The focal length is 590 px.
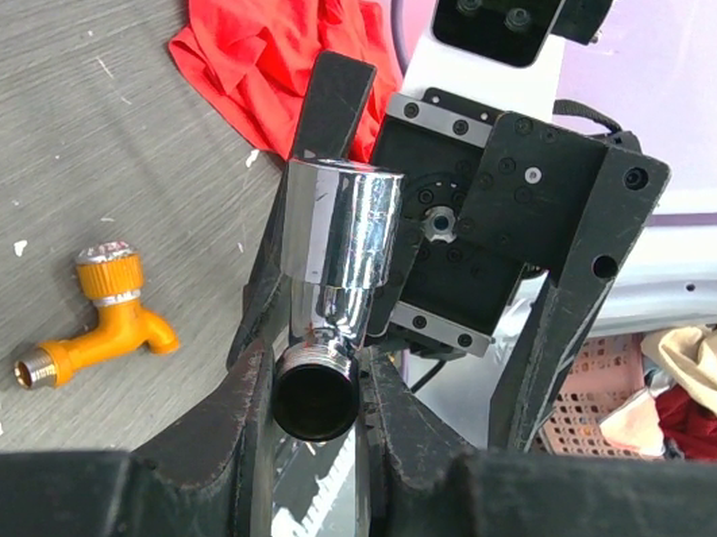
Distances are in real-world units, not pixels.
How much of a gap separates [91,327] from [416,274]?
9.11 inches

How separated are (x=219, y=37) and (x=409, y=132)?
324mm

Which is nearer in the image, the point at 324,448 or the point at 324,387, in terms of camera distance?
the point at 324,387

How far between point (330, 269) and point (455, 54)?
13.0 centimetres

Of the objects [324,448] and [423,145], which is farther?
[324,448]

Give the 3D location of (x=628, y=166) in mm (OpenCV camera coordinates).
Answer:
(88, -33, 198)

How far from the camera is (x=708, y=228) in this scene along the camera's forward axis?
354 mm

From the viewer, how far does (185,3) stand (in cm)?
49.0

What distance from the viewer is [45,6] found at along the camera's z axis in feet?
1.248

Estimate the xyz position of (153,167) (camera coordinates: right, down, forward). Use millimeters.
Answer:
(-154, -75, 430)

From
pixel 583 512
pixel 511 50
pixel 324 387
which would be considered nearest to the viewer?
pixel 583 512

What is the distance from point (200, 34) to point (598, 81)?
17.32 inches

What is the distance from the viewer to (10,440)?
30.9cm

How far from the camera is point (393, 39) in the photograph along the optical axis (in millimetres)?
724

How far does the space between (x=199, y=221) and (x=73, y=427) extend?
0.599ft

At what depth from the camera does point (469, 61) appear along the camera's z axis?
229 millimetres

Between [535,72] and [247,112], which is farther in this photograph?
[247,112]

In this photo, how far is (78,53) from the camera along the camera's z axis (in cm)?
39.5

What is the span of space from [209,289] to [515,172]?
29.6 centimetres

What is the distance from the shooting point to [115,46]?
42.2 cm

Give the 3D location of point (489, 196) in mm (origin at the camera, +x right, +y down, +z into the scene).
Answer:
(48, -27, 220)

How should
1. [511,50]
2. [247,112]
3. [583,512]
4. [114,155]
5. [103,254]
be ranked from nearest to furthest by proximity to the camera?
1. [583,512]
2. [511,50]
3. [103,254]
4. [114,155]
5. [247,112]

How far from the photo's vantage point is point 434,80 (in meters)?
0.231
